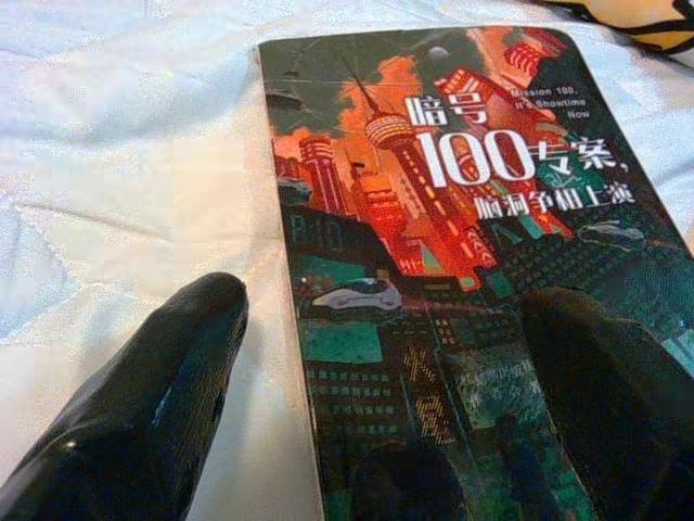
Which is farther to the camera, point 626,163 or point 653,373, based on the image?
point 626,163

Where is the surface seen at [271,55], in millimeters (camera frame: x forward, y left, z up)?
(173, 32, 81)

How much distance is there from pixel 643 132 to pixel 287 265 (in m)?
0.184

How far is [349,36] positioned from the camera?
0.598ft

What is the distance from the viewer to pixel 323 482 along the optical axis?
0.354ft

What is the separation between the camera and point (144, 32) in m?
0.175

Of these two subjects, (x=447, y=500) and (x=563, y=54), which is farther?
(x=563, y=54)

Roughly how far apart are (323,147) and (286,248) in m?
0.042

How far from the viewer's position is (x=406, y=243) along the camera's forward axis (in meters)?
0.142

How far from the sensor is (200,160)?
0.493 ft

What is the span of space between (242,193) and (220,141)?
2.4 centimetres

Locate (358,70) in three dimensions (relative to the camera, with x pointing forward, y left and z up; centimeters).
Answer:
(17.4, -0.3, 7.6)

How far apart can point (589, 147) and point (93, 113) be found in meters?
0.183

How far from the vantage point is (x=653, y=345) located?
0.224 feet

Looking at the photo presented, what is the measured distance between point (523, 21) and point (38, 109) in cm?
23.6

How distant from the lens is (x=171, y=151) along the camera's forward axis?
15.0 centimetres

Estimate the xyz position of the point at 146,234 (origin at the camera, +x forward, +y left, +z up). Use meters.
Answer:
(0.133, 0.062, 0.008)

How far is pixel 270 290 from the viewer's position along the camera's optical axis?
0.430 ft

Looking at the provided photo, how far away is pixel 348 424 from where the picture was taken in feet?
0.376

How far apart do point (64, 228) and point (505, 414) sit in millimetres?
138

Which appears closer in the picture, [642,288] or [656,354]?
[656,354]

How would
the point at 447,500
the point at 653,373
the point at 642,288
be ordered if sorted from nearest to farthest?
the point at 653,373 → the point at 447,500 → the point at 642,288

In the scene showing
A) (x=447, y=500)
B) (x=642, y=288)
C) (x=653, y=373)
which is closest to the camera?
(x=653, y=373)
